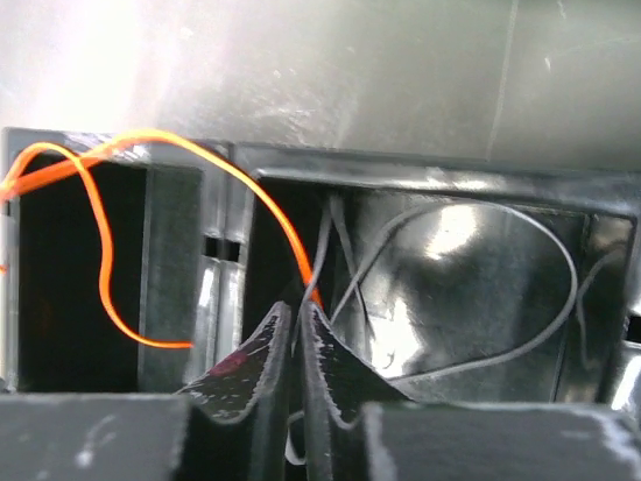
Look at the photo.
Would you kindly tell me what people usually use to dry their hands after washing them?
A towel

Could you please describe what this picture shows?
A dark gripper reaches down over glossy black open containers, with an orange cord and a grey cord lying in and across them.

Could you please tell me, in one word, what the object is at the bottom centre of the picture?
Gripper

distance from camera to the black compartment tray at pixel [424, 167], in cm? Round it. Just the number.
12

Estimate the distance that separates the spot at pixel [159, 32] and the black compartment tray at pixel [424, 167]. Answer in cm. Round it. Just the number.
20

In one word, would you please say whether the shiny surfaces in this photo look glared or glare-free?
Glared

